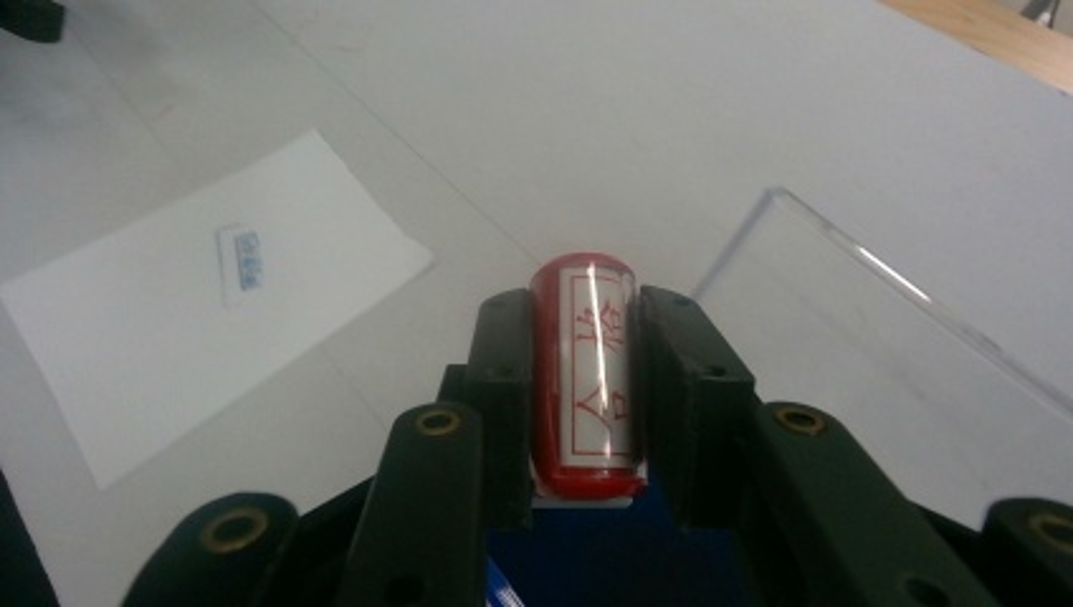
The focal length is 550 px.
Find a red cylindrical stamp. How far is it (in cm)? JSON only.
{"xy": [583, 380], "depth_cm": 9.0}
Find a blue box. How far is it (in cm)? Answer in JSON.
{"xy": [595, 562], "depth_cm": 16.6}
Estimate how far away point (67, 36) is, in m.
0.312
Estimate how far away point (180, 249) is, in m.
0.239
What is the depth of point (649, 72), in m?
0.308
